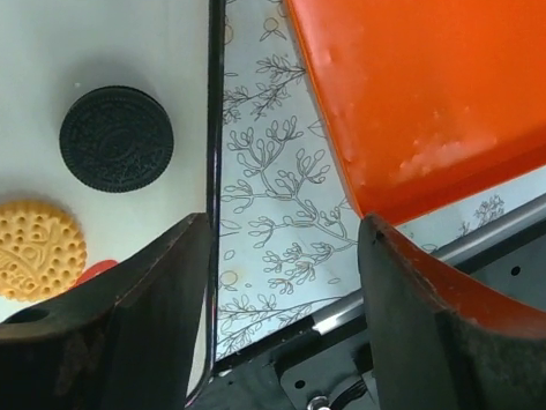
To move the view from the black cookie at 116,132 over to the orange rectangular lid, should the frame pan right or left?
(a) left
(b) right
(b) right

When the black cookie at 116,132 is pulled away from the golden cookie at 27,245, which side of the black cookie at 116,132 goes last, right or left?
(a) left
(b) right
(a) left

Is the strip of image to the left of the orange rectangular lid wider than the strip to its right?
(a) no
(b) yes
(b) yes

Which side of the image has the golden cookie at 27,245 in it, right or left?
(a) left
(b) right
(a) left

